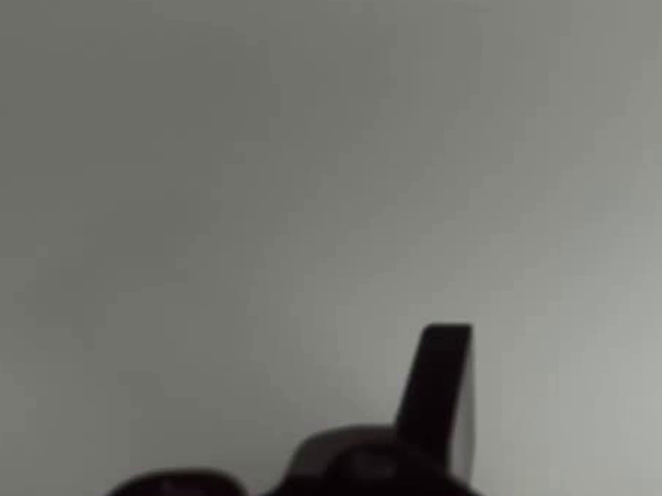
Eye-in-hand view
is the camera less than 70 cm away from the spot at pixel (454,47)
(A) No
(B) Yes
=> B
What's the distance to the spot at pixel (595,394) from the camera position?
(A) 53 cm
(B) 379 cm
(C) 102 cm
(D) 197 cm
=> A
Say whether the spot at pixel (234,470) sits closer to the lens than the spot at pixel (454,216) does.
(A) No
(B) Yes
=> A
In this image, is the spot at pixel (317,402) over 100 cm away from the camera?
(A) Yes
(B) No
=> B
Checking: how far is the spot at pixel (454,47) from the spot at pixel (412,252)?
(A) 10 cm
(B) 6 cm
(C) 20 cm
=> A
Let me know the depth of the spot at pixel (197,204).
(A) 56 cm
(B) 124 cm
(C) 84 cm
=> A
